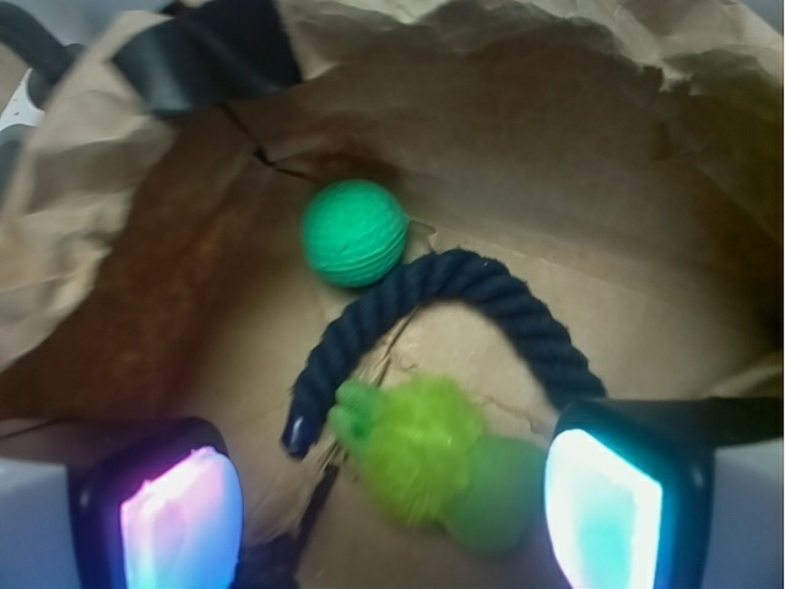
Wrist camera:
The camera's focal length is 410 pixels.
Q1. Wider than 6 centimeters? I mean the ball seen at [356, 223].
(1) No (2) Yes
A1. 1

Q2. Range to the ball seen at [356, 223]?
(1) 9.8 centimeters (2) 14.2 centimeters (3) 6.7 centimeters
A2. 2

